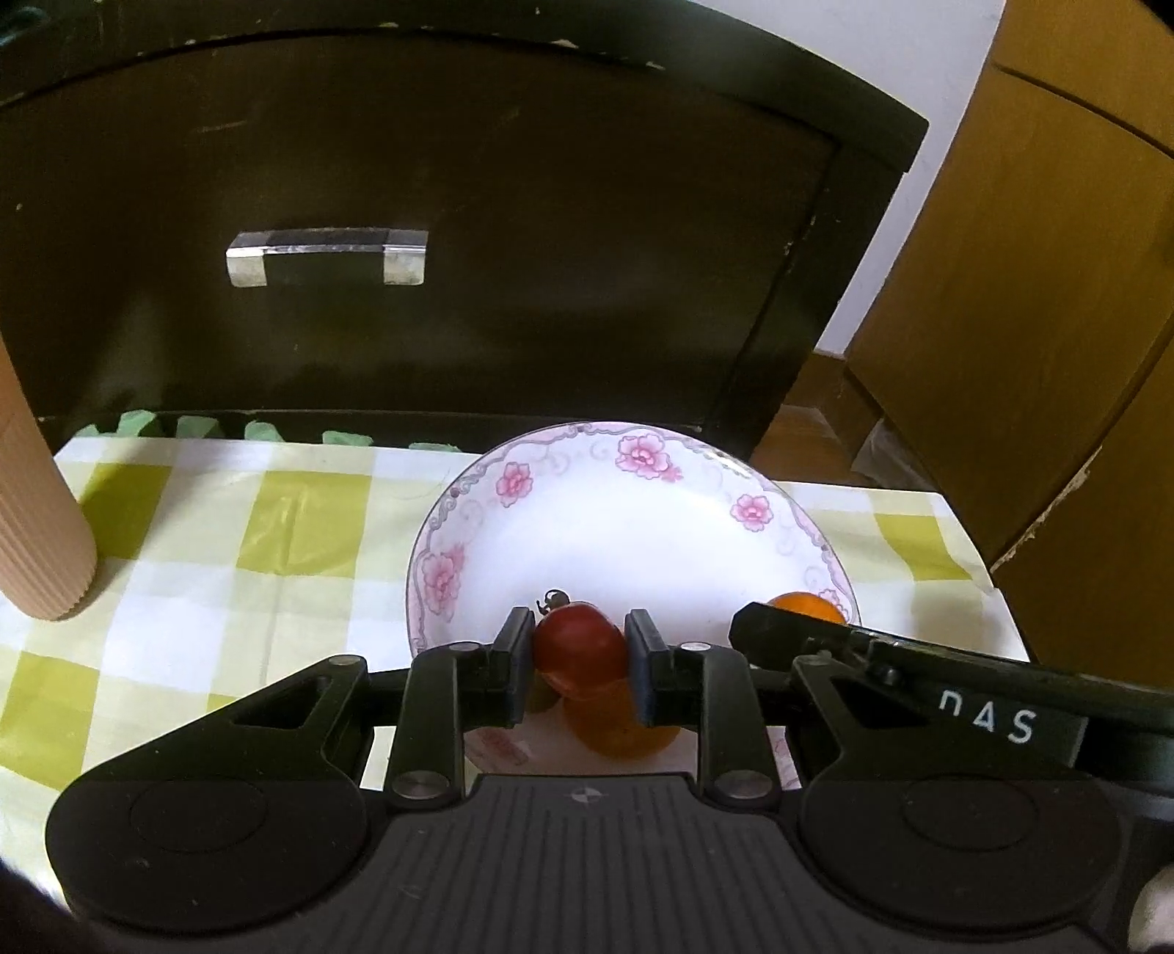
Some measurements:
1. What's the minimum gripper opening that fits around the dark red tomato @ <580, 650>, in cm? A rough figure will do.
2
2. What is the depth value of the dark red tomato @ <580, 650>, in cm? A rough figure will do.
14
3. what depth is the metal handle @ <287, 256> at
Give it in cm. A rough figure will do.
19
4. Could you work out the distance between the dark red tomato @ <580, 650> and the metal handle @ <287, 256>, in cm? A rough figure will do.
20
